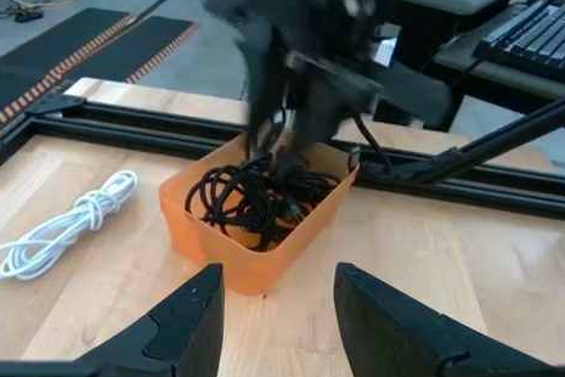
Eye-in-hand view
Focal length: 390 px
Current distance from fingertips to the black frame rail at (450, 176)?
Approximately 0.429 m
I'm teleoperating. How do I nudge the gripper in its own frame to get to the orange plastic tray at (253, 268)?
0.001 m to the left, 0.092 m down and 0.191 m forward
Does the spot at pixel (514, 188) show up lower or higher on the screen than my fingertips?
Higher
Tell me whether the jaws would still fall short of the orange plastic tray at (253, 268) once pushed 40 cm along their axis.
Nope
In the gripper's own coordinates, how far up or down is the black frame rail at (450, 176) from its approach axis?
0.056 m down
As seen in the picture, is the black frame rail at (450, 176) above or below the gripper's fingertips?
Above
